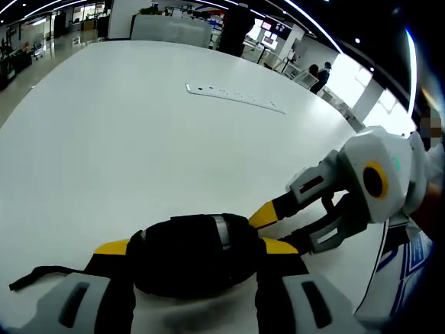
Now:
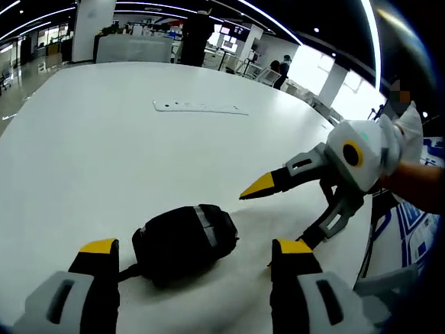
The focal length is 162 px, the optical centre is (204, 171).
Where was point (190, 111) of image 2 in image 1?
[223, 100]
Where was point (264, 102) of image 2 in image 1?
[299, 103]
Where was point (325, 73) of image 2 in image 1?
[361, 87]
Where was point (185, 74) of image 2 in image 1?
[223, 62]
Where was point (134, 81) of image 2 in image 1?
[169, 61]
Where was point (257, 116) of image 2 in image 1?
[291, 117]
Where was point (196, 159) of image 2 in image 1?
[223, 150]
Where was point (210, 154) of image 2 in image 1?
[238, 147]
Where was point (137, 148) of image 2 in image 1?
[160, 129]
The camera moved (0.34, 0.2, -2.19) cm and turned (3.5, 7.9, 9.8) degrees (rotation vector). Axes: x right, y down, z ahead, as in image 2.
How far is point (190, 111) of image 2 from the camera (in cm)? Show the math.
Match in image 1: (223, 100)
Lens distortion: too large to triangulate
Estimated depth ≈ 38.7 cm
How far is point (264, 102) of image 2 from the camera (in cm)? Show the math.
Match in image 1: (299, 103)
Lens distortion: too large to triangulate
Estimated depth ≈ 70.1 cm
